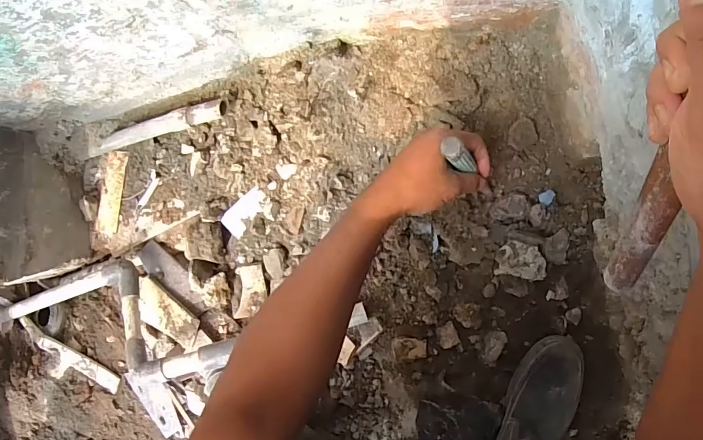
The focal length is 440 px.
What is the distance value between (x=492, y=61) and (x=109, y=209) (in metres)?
0.618

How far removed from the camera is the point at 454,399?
0.520m

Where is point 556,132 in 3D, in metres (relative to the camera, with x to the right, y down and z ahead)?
(0.251, -0.120, 0.503)

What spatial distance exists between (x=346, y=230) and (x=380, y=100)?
0.793ft

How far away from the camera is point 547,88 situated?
0.501 m

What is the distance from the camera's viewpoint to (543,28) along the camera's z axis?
18.33 inches

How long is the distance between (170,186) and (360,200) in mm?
391

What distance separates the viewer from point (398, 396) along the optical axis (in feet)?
1.898

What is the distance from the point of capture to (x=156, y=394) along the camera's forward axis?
2.218 ft

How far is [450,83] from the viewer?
523 mm

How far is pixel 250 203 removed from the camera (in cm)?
61.0

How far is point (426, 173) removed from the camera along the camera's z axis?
1.258 ft

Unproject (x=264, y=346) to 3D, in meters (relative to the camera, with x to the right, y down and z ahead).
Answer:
(-0.069, 0.092, 0.319)

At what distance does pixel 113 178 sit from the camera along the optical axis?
644 millimetres

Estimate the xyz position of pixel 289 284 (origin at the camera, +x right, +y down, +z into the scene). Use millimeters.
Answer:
(-52, 52, 358)
